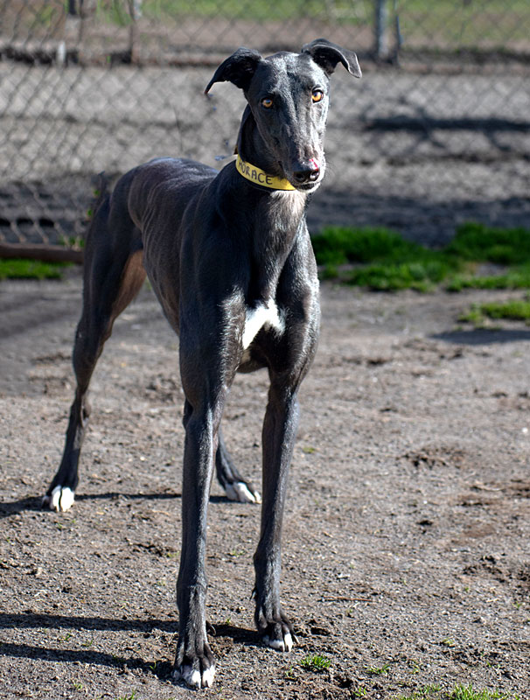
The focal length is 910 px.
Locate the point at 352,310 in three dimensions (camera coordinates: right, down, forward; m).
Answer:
(0.65, -0.30, 6.76)

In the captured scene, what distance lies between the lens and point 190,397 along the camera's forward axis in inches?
119

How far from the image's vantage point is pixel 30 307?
659 cm

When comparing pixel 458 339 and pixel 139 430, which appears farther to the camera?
pixel 458 339

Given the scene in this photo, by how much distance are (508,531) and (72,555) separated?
1831 millimetres

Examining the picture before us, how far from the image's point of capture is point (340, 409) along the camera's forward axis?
16.9 feet

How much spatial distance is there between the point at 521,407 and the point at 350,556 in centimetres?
194

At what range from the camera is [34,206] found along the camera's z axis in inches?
327

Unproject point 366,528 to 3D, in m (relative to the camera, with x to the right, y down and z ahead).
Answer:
(0.44, 0.77, 3.93)

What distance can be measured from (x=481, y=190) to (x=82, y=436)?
6743 mm

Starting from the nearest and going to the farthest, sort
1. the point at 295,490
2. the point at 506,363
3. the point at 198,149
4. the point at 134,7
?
1. the point at 295,490
2. the point at 506,363
3. the point at 134,7
4. the point at 198,149

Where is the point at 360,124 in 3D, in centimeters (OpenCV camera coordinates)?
(120, -283, 1145)

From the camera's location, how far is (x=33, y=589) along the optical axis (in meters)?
3.38

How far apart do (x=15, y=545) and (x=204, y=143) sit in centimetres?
680

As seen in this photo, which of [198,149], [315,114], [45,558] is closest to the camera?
[315,114]

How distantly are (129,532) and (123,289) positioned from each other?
3.49 ft

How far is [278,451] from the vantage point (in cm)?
322

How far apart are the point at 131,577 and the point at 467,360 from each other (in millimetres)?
3133

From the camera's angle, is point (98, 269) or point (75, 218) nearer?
point (98, 269)

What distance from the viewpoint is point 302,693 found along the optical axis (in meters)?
2.85

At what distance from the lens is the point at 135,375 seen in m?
5.54

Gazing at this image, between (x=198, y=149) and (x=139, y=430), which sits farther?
(x=198, y=149)

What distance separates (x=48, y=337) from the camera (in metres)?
6.12
